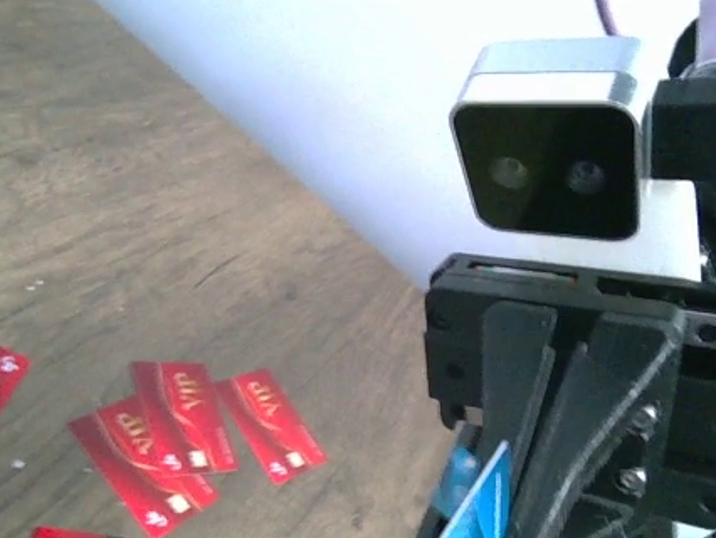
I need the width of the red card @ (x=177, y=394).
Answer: It's about 0.049 m across.
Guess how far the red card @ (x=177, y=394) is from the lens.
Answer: Maybe 0.441 m.
